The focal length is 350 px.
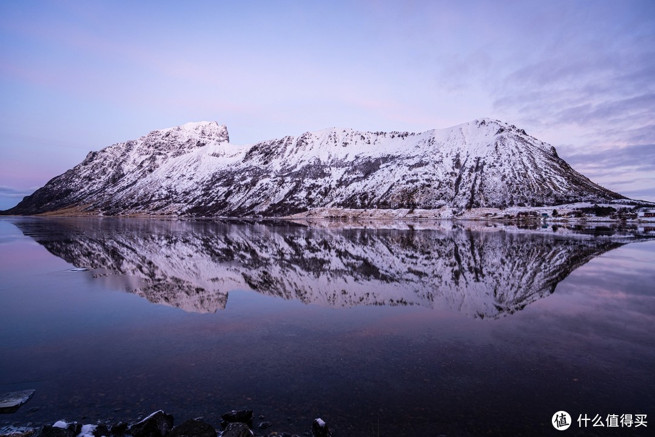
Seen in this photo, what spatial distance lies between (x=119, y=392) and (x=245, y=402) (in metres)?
3.99

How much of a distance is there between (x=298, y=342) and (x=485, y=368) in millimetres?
7197

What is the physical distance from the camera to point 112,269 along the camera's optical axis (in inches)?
1257

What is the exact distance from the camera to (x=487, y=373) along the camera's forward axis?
39.1 feet

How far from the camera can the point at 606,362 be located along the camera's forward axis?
12.6 meters

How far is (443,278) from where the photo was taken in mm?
27406

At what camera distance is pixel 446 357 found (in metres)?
13.2

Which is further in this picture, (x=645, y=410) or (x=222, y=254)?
(x=222, y=254)

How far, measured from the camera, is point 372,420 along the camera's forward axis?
930cm

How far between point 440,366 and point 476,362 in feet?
4.95

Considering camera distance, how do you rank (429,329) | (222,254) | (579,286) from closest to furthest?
(429,329), (579,286), (222,254)

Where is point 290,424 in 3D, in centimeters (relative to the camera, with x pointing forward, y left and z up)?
(915, 95, -534)

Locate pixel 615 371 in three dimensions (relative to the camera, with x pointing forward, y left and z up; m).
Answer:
(11.93, -9.75, -5.18)

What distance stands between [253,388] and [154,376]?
3581mm

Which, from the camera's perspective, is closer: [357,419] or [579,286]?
[357,419]

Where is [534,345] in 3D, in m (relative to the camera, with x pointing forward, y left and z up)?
(14.37, -8.43, -5.15)

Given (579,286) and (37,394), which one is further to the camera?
(579,286)

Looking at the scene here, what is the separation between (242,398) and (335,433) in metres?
3.11

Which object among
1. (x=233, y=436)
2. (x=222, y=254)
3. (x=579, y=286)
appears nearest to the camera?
(x=233, y=436)

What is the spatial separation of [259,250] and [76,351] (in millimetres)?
31525

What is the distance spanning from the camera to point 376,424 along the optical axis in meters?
9.12

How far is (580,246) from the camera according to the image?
47219 millimetres

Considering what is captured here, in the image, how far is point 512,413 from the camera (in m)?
9.63
